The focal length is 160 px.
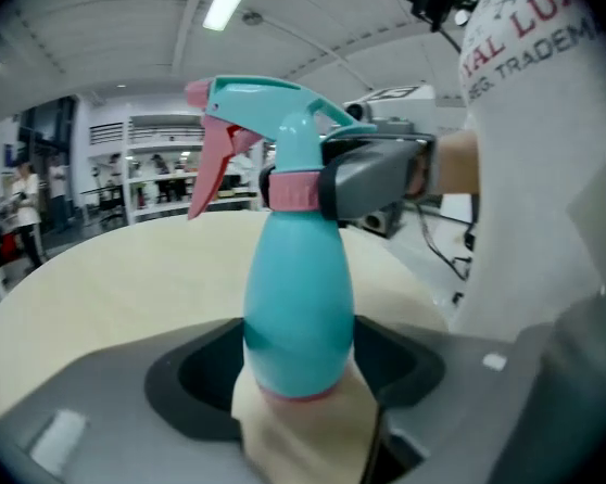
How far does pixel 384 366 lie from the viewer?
68mm

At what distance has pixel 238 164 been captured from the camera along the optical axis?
2.352m

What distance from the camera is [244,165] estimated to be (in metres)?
2.403

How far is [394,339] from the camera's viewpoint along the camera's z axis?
6.5 centimetres

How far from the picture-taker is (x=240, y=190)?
8.353ft
